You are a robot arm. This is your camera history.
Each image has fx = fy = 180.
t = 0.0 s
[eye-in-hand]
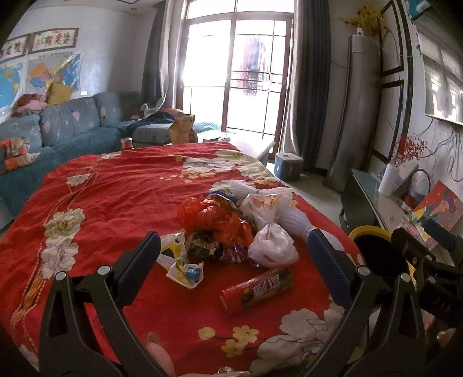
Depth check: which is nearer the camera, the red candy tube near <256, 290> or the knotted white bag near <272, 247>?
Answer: the red candy tube
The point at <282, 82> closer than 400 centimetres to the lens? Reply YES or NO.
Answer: YES
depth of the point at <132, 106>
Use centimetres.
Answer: about 246.0 centimetres
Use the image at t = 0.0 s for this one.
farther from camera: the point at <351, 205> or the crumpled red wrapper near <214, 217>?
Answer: the point at <351, 205>
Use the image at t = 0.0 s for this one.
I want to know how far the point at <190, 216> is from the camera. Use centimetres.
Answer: about 29.7 centimetres
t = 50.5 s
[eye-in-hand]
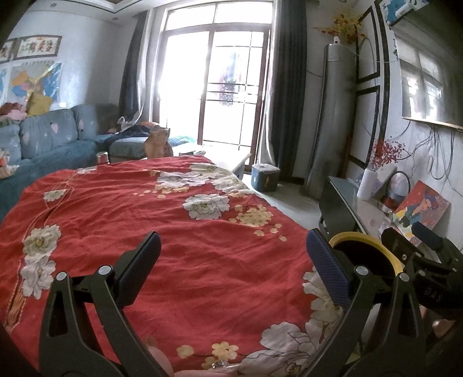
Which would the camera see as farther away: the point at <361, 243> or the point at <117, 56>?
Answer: the point at <117, 56>
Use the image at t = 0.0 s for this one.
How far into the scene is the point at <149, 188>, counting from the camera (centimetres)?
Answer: about 41.7 centimetres
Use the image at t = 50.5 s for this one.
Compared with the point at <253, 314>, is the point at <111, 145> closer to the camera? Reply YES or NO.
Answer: NO
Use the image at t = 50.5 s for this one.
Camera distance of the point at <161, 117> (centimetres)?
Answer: about 259.8 centimetres
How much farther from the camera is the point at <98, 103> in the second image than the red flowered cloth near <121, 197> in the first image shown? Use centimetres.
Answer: 186.4 centimetres
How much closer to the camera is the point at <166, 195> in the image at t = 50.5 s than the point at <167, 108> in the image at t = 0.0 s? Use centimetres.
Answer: 205.7 centimetres
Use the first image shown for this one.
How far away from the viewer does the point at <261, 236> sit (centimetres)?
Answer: about 24.2 centimetres
